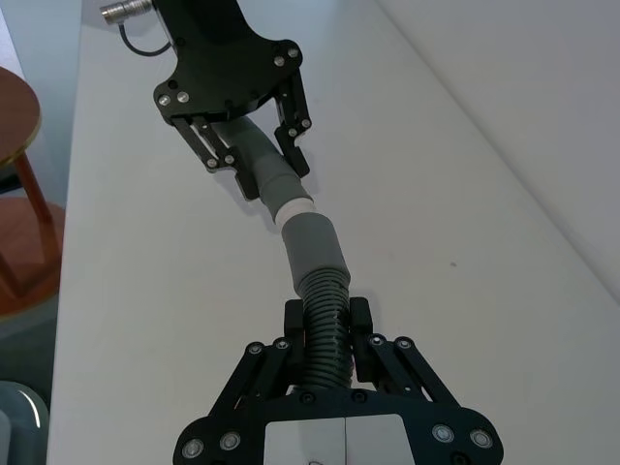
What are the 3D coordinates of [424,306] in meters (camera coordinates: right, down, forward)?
(0.097, 0.064, 0.327)

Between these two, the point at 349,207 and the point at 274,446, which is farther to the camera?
the point at 349,207

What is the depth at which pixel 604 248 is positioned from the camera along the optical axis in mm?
396

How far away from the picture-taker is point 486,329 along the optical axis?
326mm

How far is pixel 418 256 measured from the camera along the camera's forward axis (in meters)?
0.35

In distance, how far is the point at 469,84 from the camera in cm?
49.6

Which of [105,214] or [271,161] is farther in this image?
[105,214]

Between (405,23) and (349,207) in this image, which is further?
(405,23)

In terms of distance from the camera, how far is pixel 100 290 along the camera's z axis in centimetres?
29.8

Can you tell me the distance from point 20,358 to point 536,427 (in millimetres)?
974

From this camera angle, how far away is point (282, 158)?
22.1 cm

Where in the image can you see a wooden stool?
(35, 194)

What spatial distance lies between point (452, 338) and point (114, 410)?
0.26 metres

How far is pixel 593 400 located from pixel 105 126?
51.3cm

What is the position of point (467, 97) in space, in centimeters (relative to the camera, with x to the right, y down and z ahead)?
(20.6, -17.9, 50.1)

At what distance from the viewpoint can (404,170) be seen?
40.7cm

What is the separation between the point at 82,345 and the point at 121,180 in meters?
0.15

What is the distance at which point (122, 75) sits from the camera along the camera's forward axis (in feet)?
1.39
